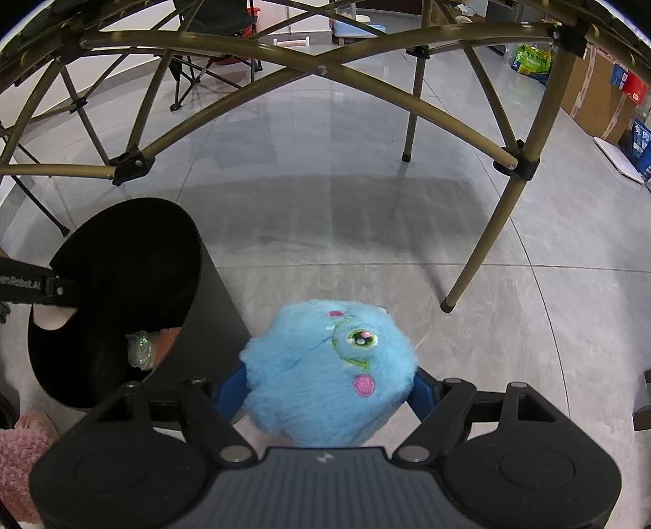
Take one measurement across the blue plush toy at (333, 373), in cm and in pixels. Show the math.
True span ≈ 7.0 cm
Endpoints: (246, 373), (415, 373)
Apparent span = 415 - 246 = 169 px
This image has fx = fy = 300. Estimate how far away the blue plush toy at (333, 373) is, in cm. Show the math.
Distance from the camera = focal length · true span / apparent span = 300 · 7.0 / 169 = 12.4 cm
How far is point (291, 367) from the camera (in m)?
0.12
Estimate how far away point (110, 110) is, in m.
1.05
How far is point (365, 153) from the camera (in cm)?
71.5
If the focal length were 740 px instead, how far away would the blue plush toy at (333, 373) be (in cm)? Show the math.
Distance from the camera = focal length · true span / apparent span = 740 · 7.0 / 169 = 30.7 cm
